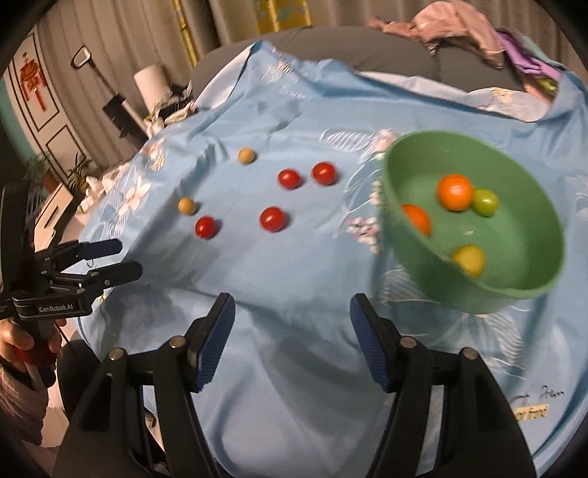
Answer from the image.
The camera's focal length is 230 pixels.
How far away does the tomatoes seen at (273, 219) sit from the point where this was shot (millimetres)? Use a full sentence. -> The distance between the lens and the tomatoes seen at (273, 219) is 237 millimetres.
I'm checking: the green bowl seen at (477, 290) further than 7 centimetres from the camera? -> Yes
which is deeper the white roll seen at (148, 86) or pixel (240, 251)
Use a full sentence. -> Between the white roll seen at (148, 86) and pixel (240, 251), the more distant from the lens is the white roll seen at (148, 86).
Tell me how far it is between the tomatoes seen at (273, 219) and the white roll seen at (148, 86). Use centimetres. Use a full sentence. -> In the real scene, the tomatoes seen at (273, 219) and the white roll seen at (148, 86) are separated by 124.6 centimetres, point to point.
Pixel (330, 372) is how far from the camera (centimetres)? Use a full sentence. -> Along the camera's viewing axis, pixel (330, 372) is 12.3 centimetres out.
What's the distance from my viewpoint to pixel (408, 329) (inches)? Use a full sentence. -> Looking through the camera, pixel (408, 329) is about 6.2 inches away.
